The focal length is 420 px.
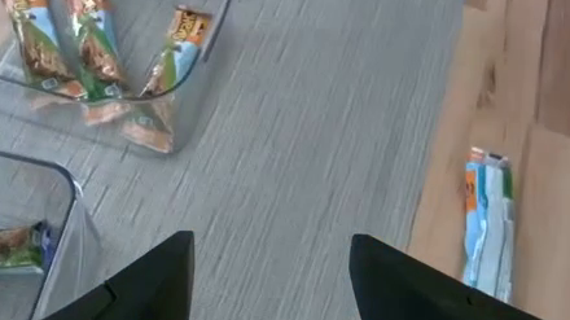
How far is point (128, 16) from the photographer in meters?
0.361

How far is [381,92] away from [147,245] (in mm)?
229

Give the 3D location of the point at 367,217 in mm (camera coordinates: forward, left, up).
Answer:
(322, -61, -43)

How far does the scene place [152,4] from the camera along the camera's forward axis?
1.212 feet

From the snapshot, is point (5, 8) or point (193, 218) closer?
point (193, 218)

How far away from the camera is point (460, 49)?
0.401m

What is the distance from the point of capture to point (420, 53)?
1.286 feet

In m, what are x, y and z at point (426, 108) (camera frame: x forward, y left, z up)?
(0.370, -0.118, 0.043)

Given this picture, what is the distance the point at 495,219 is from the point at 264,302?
177 millimetres

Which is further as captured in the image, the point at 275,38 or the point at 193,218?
the point at 275,38

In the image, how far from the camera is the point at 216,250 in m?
0.293

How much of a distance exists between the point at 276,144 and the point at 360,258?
0.237 m

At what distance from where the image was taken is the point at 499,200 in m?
0.323

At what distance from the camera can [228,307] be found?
0.280m

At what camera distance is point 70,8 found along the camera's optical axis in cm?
33.6

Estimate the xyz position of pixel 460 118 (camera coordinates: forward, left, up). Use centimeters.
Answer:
(37.1, -14.6, 3.4)

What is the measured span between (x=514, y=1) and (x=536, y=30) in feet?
0.117

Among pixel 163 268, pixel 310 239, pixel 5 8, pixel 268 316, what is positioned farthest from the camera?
pixel 5 8

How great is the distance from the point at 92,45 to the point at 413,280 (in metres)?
0.316

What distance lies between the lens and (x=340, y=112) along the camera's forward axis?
0.355m

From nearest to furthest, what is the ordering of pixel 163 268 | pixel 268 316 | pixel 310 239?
pixel 163 268 < pixel 268 316 < pixel 310 239

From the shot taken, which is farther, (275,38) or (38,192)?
(275,38)

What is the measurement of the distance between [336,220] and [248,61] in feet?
0.502
